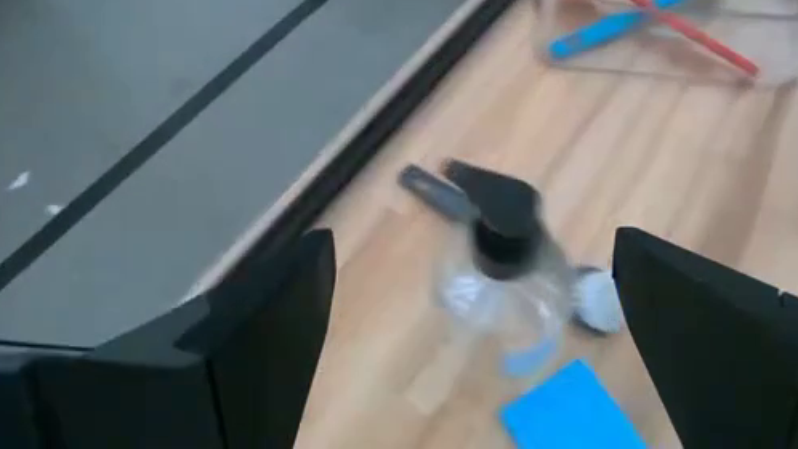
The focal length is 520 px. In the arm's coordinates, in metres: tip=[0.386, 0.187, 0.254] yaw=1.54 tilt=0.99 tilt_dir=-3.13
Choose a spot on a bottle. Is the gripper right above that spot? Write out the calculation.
Bottle: at (507, 265)
Where the gripper would land: (479, 446)
Error right in the image ≈ 0.012 m
Error up in the image ≈ 0.039 m
Image right, in the arm's axes = (cos(yaw), sin(yaw)) = (cos(1.54), sin(1.54)) = (0.031, 1.000)
Image up, in the arm's axes = (-sin(yaw), cos(yaw)) = (-1.000, 0.031)
Move = error right · image right + error up · image up = 0.012 · (0.031, 1.000) + 0.039 · (-1.000, 0.031) = (-0.039, 0.013) m
Target = tip + move = (0.386, 0.187) + (-0.039, 0.013) = (0.347, 0.200) m
Length of the move = √((-0.039)² + 0.013²) = 0.041 m
Lined up (within 0.02 m)? 0.041 ≥ 0.02, so no
